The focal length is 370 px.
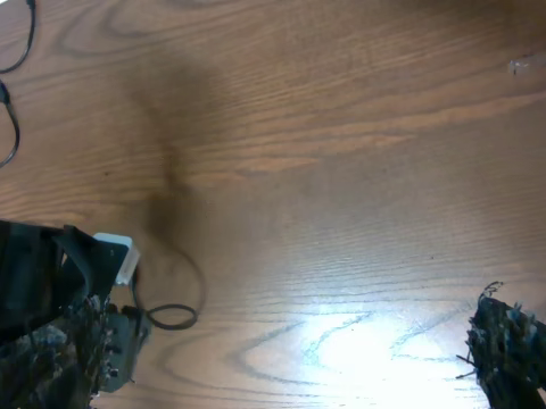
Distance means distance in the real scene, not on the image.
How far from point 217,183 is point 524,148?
1.102 feet

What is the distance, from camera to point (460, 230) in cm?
38.0

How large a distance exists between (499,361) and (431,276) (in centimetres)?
33.2

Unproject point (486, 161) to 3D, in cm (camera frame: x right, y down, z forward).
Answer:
(21.7, -4.3, 37.0)

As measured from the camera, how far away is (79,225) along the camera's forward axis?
1.745 ft

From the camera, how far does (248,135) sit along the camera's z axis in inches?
17.63

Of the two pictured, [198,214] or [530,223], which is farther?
[198,214]

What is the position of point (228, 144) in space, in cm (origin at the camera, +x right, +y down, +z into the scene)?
(-5.5, -7.4, 45.7)

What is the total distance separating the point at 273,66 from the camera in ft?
1.43

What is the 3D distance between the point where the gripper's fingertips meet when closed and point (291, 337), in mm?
368

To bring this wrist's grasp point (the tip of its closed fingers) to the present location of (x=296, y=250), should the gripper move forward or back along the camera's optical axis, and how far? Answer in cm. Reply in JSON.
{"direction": "forward", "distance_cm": 34.0}

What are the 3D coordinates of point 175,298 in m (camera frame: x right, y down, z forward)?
(-0.128, 0.123, 0.487)

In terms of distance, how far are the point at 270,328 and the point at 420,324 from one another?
0.17 meters

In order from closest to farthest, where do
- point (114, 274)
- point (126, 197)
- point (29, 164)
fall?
point (114, 274) < point (126, 197) < point (29, 164)

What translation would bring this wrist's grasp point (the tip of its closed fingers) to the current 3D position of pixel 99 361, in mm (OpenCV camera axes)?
(-46, 7, 1)

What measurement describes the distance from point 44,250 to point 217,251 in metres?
0.24

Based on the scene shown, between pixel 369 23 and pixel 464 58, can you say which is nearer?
pixel 464 58

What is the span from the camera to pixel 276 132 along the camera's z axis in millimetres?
437

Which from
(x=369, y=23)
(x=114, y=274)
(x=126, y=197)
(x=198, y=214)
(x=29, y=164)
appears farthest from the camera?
(x=29, y=164)

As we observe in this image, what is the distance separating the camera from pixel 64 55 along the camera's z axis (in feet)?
1.74

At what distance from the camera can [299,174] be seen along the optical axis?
430 millimetres

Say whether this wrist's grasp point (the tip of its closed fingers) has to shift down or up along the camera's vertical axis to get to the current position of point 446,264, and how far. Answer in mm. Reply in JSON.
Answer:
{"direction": "down", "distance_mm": 29}

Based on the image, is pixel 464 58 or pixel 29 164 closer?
pixel 464 58

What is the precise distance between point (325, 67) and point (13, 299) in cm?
36.0

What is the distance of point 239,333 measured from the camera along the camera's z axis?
0.46m

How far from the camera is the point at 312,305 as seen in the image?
0.43 m

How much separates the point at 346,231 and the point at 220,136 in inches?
7.56
